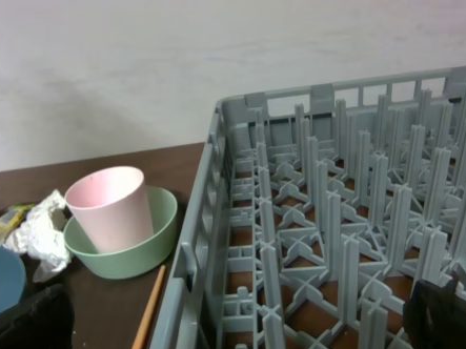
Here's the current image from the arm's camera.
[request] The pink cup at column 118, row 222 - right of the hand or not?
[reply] nope
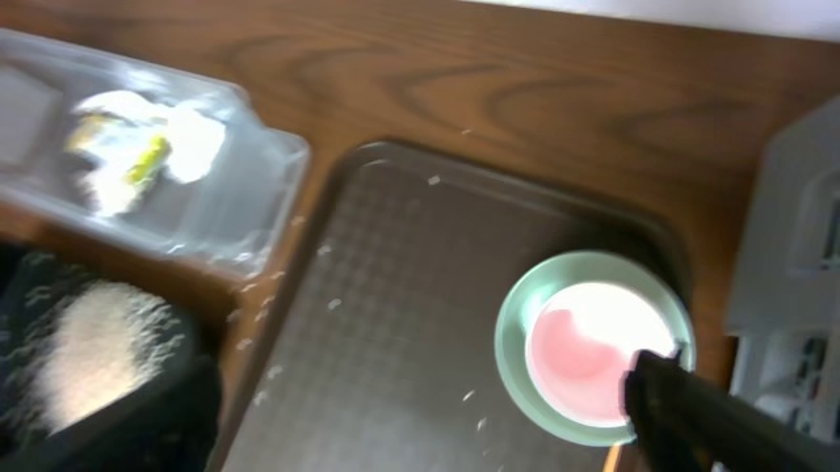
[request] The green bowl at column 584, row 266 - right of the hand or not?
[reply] yep
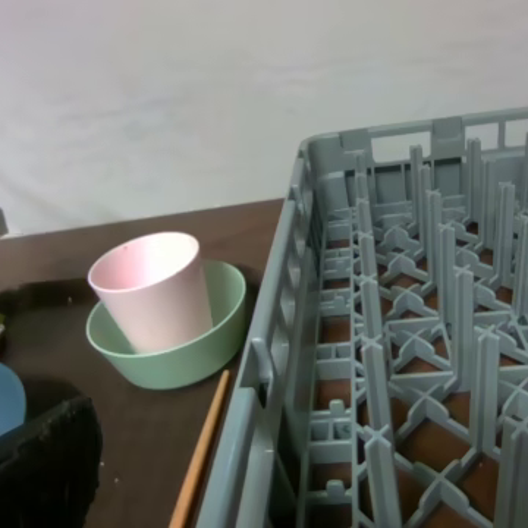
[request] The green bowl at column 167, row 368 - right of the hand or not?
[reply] nope
